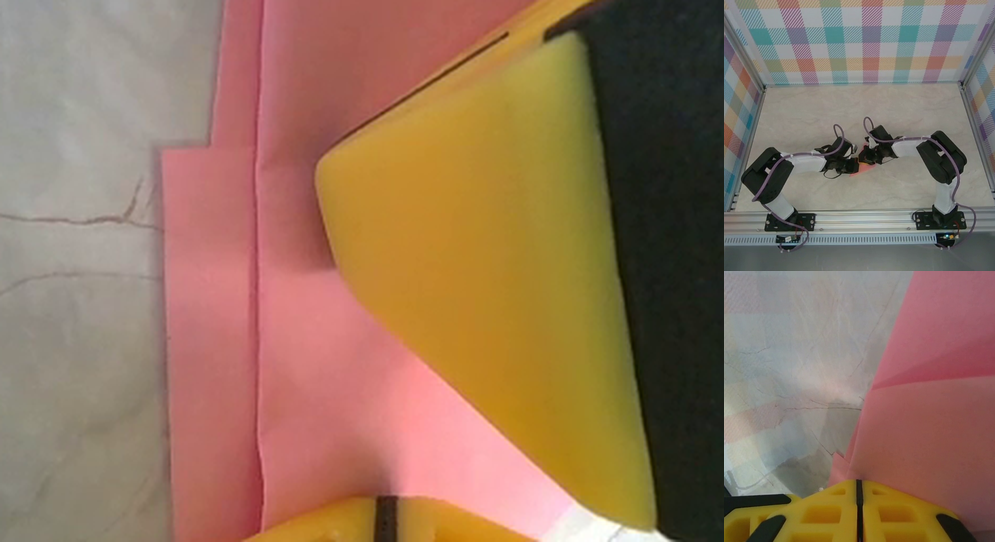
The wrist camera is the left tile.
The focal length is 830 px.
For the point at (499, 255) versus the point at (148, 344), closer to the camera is the point at (499, 255).
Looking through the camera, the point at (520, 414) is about 0.061 m away.
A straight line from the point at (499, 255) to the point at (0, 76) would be 0.044 m long.
